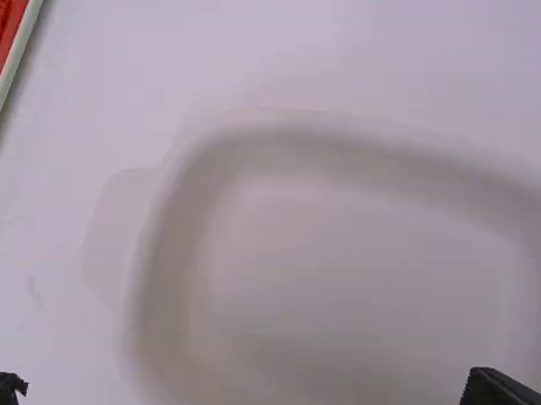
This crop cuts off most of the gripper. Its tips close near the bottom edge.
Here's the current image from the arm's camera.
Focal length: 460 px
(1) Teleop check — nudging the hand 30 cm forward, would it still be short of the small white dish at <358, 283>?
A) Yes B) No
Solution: B)
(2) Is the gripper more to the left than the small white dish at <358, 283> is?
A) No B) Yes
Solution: B)
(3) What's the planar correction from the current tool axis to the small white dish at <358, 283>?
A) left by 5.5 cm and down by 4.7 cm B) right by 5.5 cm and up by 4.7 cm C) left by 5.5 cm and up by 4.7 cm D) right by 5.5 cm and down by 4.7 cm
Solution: D)
